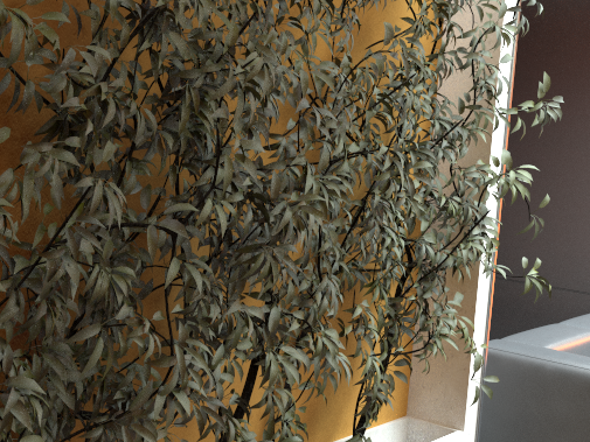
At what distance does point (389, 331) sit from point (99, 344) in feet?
5.85

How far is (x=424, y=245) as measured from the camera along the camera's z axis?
145 inches

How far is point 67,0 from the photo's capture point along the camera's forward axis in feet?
8.18

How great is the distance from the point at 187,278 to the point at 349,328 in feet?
3.25

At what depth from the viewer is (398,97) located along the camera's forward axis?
311cm

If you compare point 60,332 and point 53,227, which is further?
point 60,332

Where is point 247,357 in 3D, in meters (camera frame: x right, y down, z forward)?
(-0.13, 0.36, 2.77)

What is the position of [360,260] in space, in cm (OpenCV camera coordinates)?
(24, 14, 389)

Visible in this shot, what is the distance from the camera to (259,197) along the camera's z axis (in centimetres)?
239

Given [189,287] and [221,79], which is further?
[221,79]

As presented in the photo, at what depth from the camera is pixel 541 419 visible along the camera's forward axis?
453 cm

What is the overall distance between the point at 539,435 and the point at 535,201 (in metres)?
3.09

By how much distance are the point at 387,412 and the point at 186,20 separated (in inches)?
90.0

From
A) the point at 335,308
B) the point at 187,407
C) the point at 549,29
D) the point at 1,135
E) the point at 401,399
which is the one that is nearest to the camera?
the point at 1,135

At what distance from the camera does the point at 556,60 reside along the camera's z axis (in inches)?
286

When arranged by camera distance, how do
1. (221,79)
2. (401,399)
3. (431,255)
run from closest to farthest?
(221,79) → (431,255) → (401,399)

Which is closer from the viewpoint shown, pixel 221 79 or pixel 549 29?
pixel 221 79

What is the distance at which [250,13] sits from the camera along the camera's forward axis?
10.3ft

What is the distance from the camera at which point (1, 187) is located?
1.83 m

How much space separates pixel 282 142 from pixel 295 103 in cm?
25

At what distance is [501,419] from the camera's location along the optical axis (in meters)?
4.62

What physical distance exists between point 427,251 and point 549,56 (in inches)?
158

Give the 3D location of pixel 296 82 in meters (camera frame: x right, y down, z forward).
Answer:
(0.00, -0.36, 2.66)
